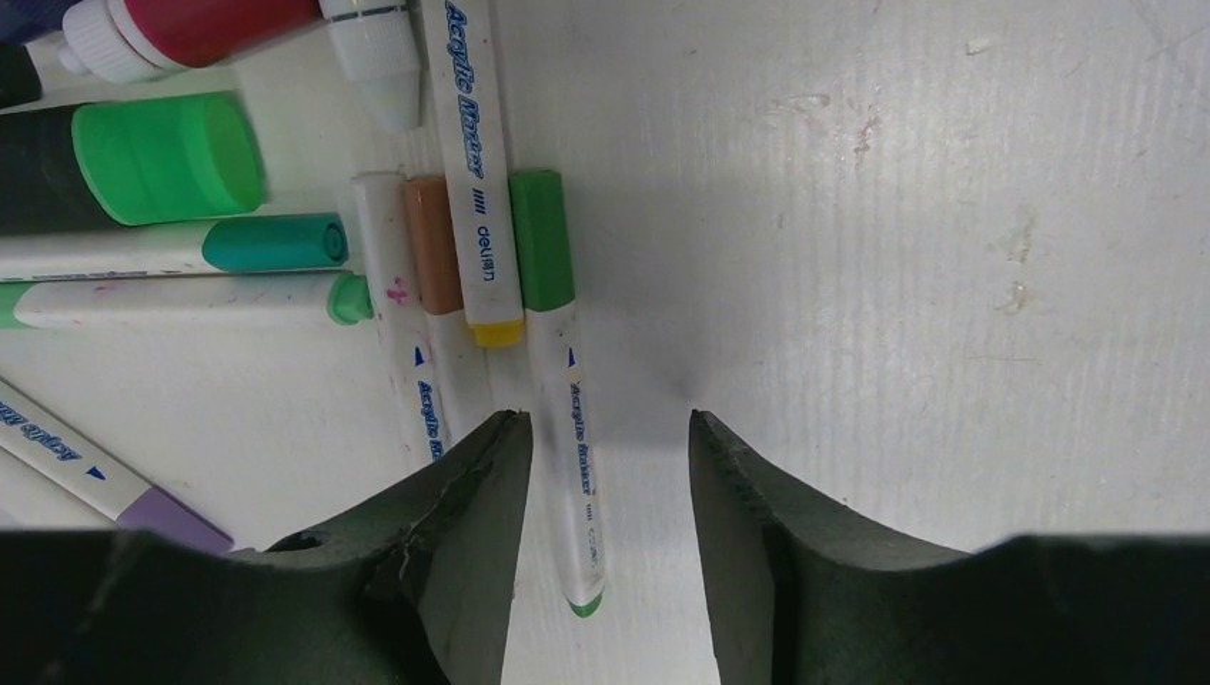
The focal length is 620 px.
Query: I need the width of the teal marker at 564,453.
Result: 0.5 in
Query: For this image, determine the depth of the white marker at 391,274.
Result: 5.7 in
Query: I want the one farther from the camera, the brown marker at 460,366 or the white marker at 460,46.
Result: The brown marker
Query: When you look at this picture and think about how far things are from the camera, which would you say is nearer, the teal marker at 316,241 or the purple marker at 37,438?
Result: The teal marker
